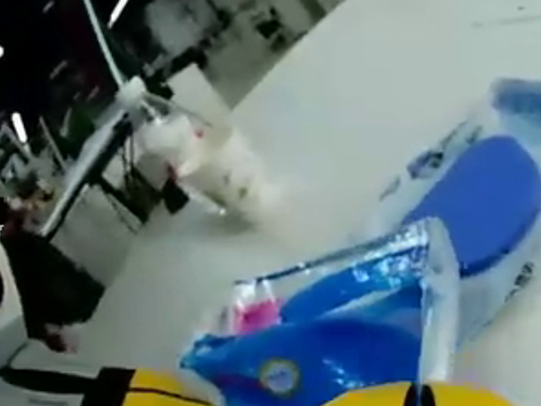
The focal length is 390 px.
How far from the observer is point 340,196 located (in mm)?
310

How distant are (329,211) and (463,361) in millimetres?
171

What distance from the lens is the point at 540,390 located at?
12.1 centimetres

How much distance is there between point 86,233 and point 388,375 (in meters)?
1.73

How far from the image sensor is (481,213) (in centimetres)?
19.1

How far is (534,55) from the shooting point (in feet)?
0.86

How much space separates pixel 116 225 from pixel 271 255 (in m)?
1.48

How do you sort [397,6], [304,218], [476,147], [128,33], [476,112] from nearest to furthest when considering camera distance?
[476,147] → [476,112] → [304,218] → [397,6] → [128,33]

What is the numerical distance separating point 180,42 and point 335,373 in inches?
202.79

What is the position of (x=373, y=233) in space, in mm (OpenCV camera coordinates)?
(65, 19, 240)

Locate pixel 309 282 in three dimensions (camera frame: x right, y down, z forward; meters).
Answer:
(0.018, 0.039, 0.188)

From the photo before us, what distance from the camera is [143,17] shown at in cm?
450.7

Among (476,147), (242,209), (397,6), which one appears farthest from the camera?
(397,6)

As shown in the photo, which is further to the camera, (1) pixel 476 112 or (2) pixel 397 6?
(2) pixel 397 6

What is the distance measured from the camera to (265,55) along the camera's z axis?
4074 mm

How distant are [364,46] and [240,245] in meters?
0.34

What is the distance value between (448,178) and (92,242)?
5.569 feet

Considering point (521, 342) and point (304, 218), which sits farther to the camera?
point (304, 218)

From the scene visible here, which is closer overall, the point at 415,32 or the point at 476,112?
the point at 476,112

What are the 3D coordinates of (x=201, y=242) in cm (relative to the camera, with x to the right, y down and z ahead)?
(-7.8, 4.3, 43.0)

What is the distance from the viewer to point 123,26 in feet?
14.80

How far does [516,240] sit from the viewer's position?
166mm

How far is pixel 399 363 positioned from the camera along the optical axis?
12.4 centimetres
